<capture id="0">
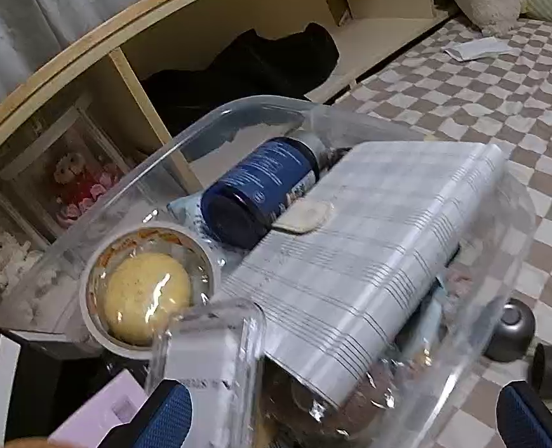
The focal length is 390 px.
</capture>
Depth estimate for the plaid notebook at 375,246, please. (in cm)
16.5
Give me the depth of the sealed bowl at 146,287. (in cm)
22.7
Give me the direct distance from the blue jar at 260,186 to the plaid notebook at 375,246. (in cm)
8.9
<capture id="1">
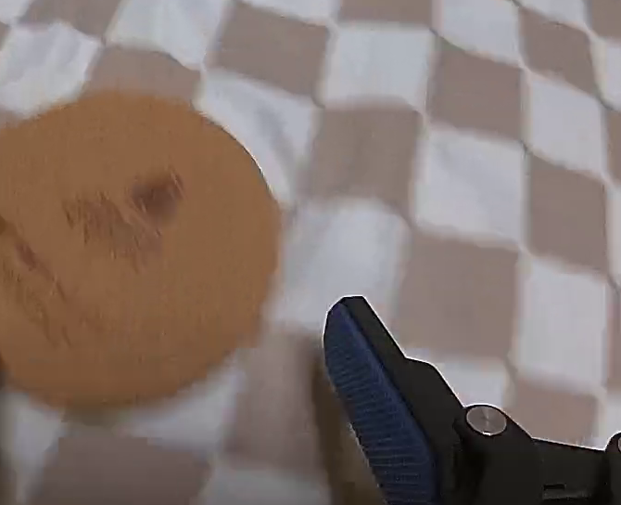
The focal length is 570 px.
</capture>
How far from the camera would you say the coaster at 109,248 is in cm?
14.7
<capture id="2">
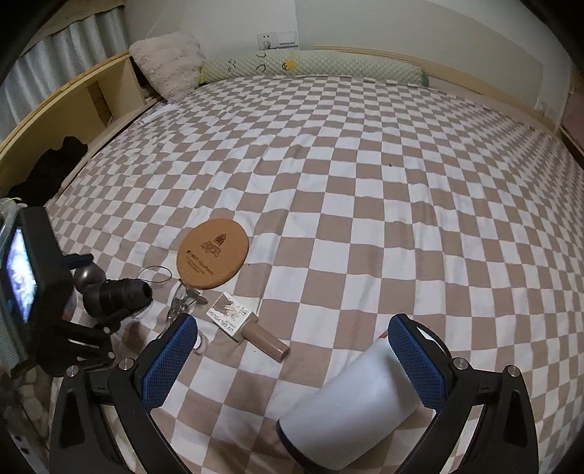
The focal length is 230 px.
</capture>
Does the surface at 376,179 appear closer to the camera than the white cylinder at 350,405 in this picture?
no
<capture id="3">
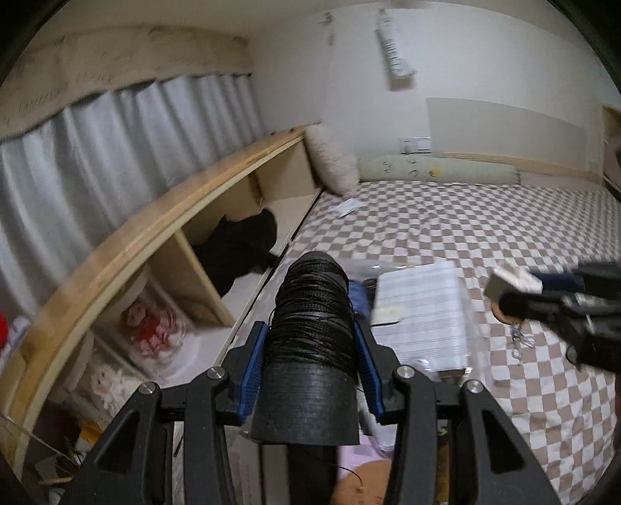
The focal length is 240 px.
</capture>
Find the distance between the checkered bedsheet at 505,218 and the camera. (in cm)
64.1
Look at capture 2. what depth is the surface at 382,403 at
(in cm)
10.7
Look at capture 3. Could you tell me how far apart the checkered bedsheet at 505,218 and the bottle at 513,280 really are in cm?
82.3
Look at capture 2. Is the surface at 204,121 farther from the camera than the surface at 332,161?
yes
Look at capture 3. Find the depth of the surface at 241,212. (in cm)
92.5
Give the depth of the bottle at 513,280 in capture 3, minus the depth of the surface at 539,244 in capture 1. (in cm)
-7.0
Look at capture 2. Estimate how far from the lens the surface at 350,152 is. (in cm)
33.3
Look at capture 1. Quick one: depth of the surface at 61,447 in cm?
12.9
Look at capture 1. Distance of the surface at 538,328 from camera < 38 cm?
yes
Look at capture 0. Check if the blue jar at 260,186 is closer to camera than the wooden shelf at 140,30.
yes
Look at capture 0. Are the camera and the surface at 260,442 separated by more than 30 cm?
no
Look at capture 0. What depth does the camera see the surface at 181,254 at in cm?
24.4
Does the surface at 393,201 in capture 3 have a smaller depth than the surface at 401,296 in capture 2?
no
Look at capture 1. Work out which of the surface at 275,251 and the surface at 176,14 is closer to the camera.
surface at 275,251
